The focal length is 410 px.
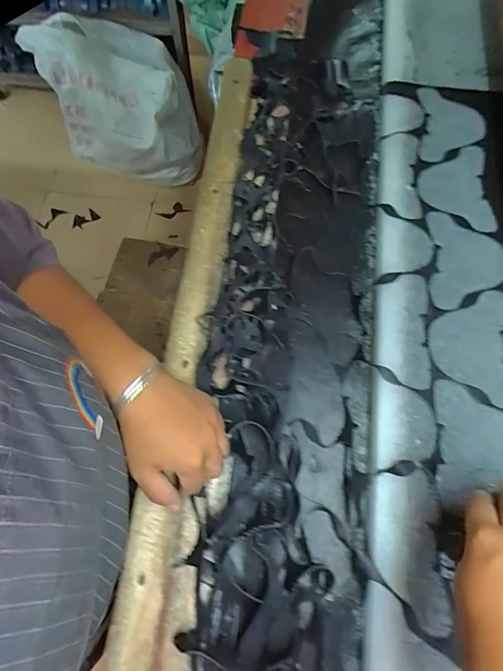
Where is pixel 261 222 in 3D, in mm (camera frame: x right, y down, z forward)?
(13, -144, 514)

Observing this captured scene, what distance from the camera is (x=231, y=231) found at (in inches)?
20.21

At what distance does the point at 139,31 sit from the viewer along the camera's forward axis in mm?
1214

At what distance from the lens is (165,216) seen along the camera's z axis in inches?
63.79

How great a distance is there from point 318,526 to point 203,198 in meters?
0.391

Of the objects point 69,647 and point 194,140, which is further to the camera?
point 194,140

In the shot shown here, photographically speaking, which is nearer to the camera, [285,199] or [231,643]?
[231,643]

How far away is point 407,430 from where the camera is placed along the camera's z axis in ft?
1.391

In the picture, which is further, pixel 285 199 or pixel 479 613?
pixel 285 199

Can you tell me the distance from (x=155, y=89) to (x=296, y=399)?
1.239 meters

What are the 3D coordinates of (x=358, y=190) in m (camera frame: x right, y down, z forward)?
(0.151, -0.204, 0.571)

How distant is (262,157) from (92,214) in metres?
1.235

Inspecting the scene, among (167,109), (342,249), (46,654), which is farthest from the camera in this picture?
(167,109)

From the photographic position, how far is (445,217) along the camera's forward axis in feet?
1.680

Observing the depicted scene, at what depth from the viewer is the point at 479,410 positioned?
0.429 m

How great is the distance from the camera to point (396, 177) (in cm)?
54.8

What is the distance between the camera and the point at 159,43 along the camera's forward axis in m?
1.272

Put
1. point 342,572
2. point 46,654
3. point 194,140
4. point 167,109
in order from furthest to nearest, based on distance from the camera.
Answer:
point 194,140 → point 167,109 → point 342,572 → point 46,654

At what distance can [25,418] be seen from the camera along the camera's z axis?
0.223 meters

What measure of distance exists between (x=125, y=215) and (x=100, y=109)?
0.388 metres

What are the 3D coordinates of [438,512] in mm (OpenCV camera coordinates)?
(181, 171, 397)

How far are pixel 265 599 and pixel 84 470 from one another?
8.91 inches

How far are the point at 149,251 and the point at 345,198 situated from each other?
1.045 meters
